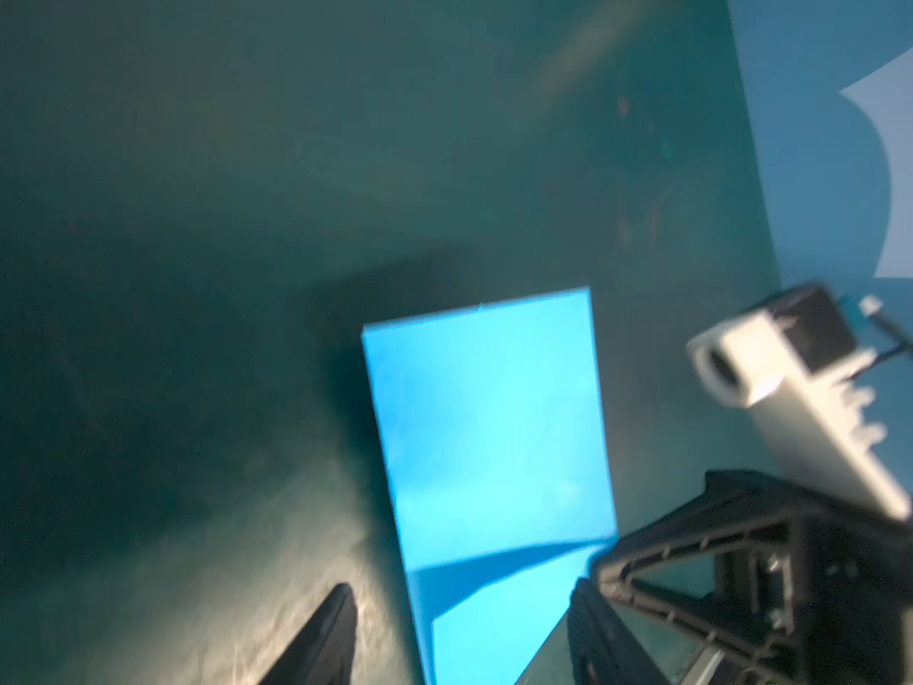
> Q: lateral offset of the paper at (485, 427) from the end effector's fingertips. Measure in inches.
That's 0.4 in right.
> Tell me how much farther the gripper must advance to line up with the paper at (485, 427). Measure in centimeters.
6.7 cm or so.
